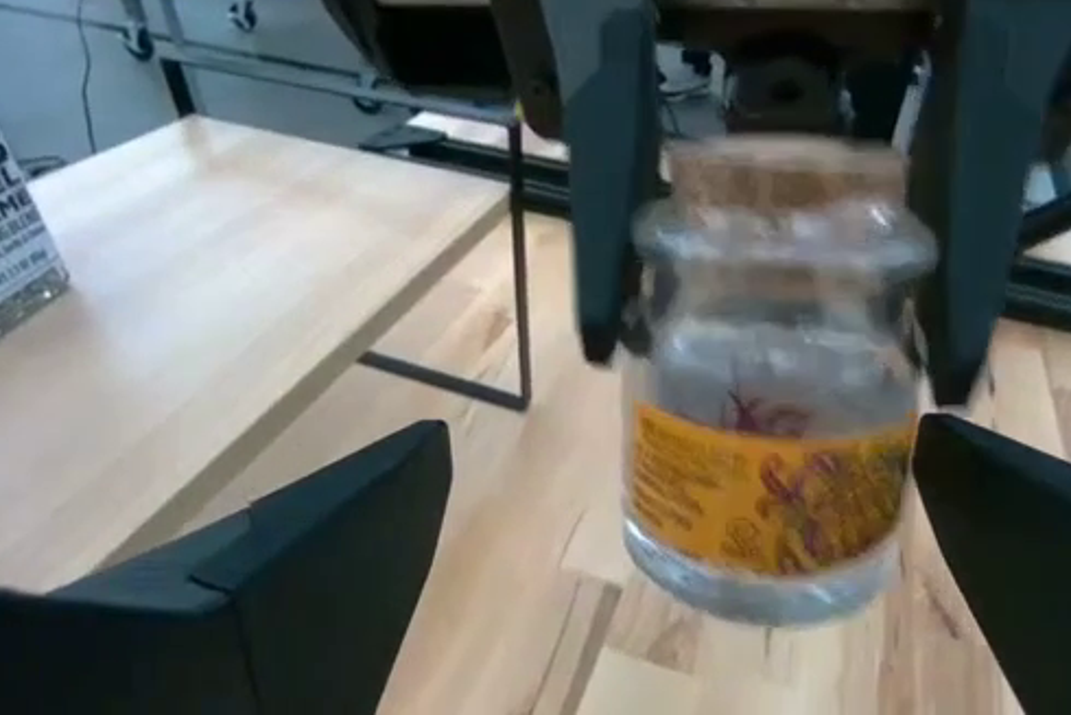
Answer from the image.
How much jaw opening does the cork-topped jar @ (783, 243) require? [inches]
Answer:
It measures about 1.4 in.
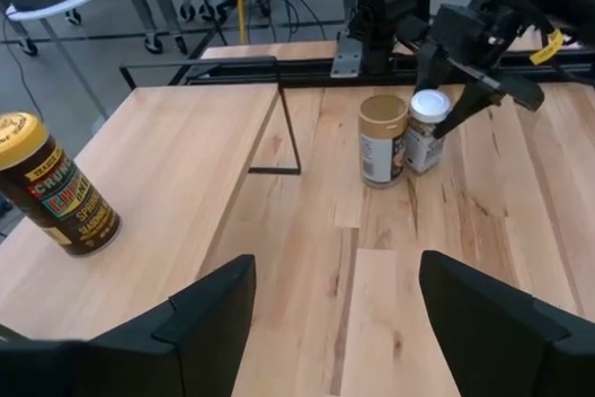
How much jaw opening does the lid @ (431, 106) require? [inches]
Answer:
It measures about 1.8 in.
